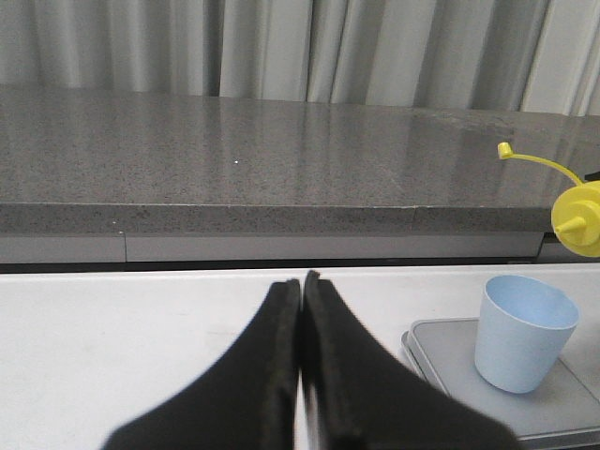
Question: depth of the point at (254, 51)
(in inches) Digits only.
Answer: 44.4

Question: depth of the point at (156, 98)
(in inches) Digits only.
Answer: 41.4

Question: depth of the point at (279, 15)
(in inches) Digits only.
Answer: 42.3

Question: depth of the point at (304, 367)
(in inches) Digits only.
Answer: 4.2

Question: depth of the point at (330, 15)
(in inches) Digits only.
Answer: 42.6

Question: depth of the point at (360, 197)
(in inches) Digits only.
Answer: 24.5

